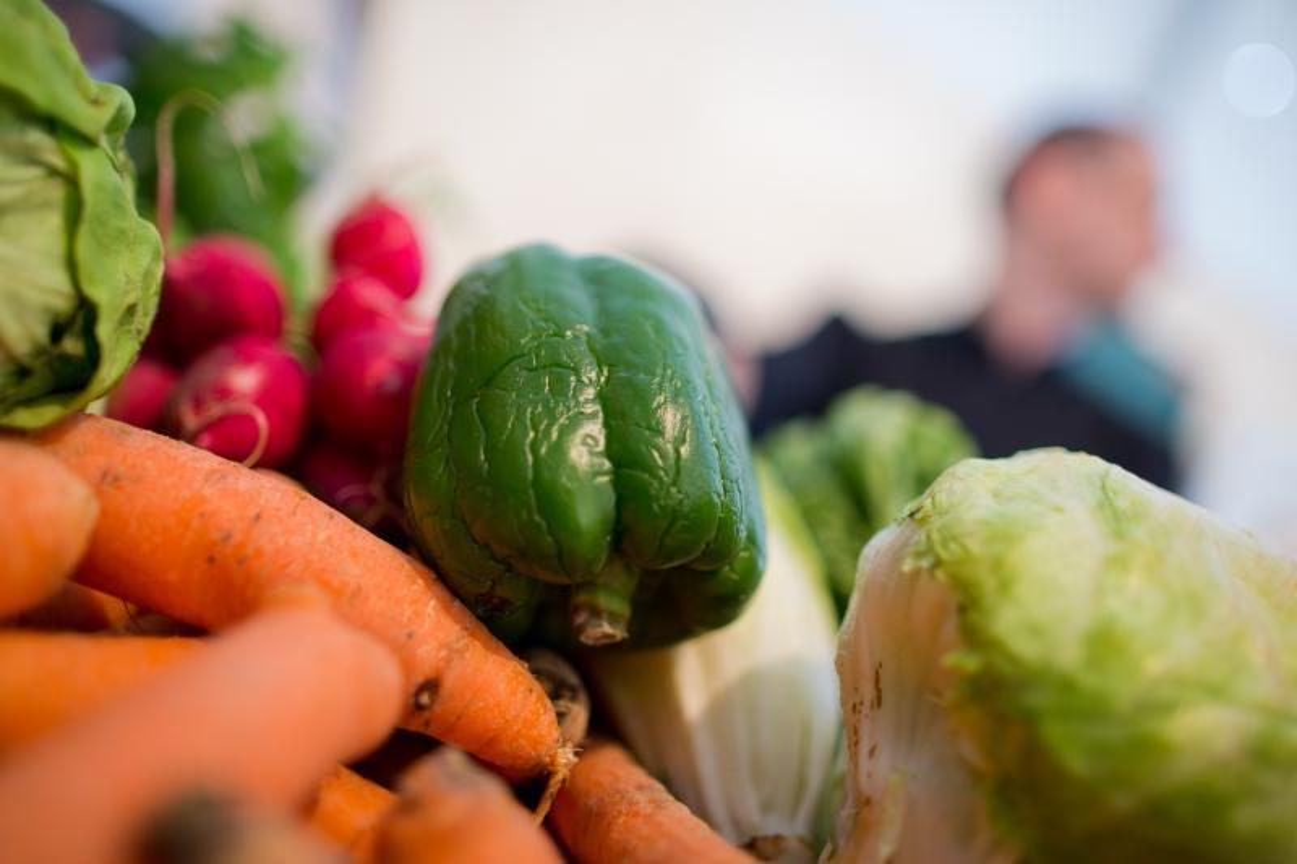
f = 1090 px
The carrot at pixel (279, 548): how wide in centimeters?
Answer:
Close to 3.9 cm.
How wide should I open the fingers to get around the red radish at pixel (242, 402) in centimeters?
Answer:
About 3.6 cm, judging by the image.
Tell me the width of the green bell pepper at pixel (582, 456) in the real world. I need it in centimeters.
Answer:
8.6 cm or so.
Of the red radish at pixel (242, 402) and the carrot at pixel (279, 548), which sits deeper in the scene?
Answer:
the red radish
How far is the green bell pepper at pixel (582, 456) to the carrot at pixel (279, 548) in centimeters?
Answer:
Looks like 7.6 cm.
